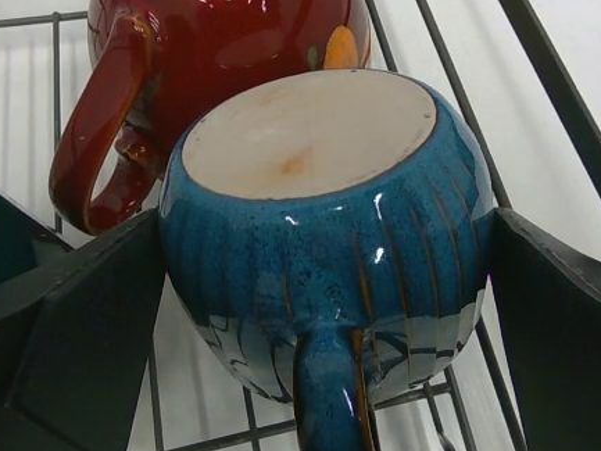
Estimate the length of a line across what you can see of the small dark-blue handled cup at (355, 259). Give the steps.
Physical size ≈ 8.2 cm
Edge pixels: (235, 98), (438, 369)
Size in the image = √((438 − 235)² + (369 − 98)²) = 339 px
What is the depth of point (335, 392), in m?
0.09
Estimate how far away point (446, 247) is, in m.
0.11
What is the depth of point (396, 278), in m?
0.10
